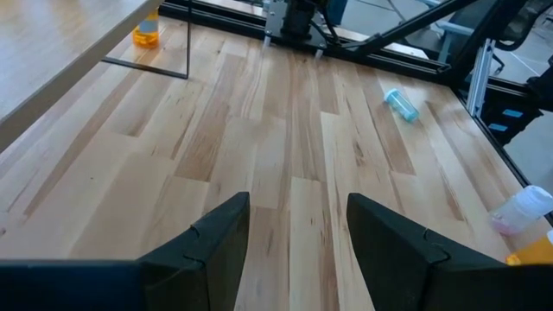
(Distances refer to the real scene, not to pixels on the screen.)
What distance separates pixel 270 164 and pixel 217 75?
193mm

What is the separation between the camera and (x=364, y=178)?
0.354 metres

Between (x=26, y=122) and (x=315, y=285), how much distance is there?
0.764 ft

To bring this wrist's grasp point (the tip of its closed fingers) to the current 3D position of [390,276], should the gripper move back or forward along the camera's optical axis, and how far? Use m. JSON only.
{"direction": "back", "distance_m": 0.034}

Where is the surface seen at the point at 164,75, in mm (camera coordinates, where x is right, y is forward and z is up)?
(-167, 409, 121)

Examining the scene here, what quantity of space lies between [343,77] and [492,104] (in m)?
0.380

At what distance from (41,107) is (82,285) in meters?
0.139

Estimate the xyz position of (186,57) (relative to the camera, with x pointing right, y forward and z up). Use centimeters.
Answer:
(-15.1, 45.5, 16.4)

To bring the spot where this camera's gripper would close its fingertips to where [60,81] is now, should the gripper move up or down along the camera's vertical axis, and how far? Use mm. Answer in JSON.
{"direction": "up", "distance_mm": 58}

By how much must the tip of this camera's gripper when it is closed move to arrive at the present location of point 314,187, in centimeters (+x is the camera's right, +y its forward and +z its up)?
(3.1, 21.5, -1.5)

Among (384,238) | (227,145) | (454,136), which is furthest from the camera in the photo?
(454,136)

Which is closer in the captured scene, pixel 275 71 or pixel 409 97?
pixel 275 71

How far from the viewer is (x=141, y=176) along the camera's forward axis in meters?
0.283

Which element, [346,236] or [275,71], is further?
[275,71]

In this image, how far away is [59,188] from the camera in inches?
9.97

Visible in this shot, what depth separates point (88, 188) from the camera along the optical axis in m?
0.260

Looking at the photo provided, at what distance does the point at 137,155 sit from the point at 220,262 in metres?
0.272

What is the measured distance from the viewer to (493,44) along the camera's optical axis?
54.1cm

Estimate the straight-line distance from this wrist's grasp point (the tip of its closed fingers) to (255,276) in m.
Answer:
0.161

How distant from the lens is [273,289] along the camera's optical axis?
0.239 metres

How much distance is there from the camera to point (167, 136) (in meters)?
0.326

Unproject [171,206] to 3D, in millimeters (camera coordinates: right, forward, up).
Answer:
(-103, 268, -47)

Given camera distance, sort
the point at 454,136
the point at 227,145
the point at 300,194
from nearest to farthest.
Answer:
the point at 300,194 < the point at 227,145 < the point at 454,136

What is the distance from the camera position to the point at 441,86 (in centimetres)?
61.2

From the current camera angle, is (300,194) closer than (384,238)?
No

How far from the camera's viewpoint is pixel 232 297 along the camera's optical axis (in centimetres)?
7.9

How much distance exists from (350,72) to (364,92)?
0.067 meters
